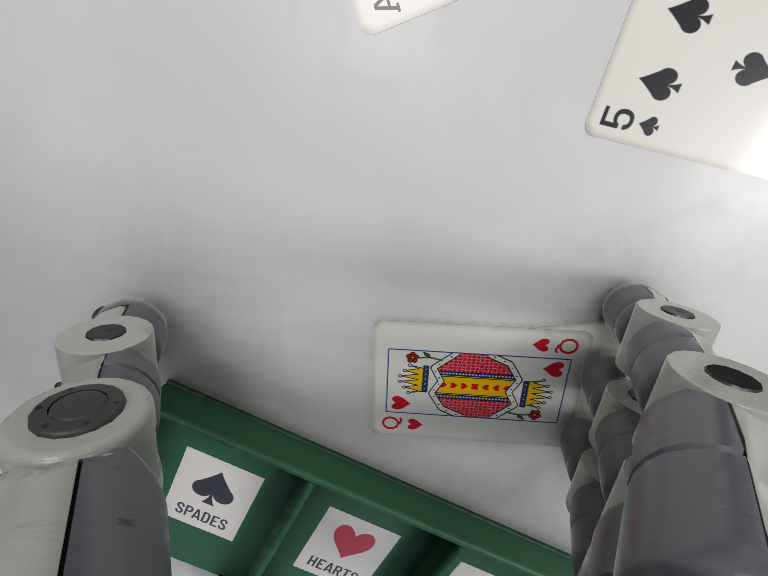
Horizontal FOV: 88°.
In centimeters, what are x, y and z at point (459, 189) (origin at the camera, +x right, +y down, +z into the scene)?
(2.7, -3.5, 14.4)

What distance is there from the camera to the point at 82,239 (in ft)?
0.523

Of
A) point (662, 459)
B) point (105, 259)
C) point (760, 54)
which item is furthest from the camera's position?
point (105, 259)

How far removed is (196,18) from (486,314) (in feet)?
0.476

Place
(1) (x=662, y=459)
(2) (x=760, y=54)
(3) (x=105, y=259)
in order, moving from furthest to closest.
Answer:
(3) (x=105, y=259) > (2) (x=760, y=54) > (1) (x=662, y=459)

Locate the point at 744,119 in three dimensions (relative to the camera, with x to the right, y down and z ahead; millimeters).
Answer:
(117, -55, 130)

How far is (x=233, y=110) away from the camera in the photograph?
13.9 cm

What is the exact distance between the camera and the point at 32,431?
8.2cm

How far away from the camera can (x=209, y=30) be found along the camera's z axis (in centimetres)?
13.1

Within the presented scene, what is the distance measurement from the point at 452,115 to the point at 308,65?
5.1cm

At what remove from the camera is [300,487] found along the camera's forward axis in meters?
0.181

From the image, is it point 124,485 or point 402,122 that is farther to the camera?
point 402,122

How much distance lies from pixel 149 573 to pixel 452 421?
0.133 meters

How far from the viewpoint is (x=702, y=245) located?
0.477 ft

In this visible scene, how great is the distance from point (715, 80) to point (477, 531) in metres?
0.199

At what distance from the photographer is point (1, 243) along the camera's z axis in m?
0.162

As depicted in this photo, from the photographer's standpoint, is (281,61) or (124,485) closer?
(124,485)

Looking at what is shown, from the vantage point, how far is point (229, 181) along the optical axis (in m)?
0.148

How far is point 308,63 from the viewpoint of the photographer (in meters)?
0.132

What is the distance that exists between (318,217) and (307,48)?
56 millimetres

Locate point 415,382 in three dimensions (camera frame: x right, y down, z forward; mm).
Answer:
(14, 41, 172)

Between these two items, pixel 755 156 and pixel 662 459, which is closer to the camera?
pixel 662 459

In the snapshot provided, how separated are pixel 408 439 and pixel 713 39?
0.183 m
